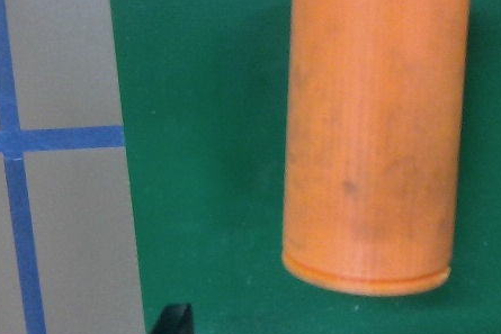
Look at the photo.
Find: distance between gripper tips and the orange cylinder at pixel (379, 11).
approximately 93 mm
